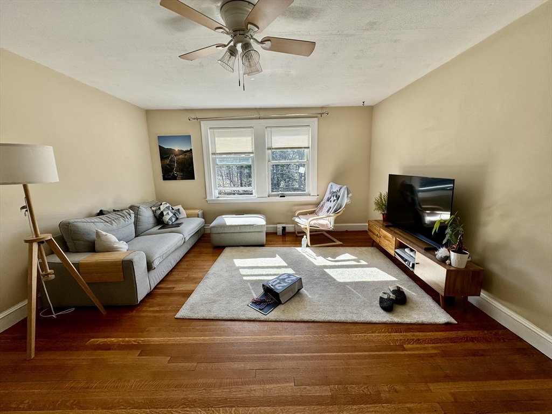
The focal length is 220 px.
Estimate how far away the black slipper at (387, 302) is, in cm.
206.1
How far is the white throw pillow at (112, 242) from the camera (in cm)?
232.8
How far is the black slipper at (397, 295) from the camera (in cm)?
213.5
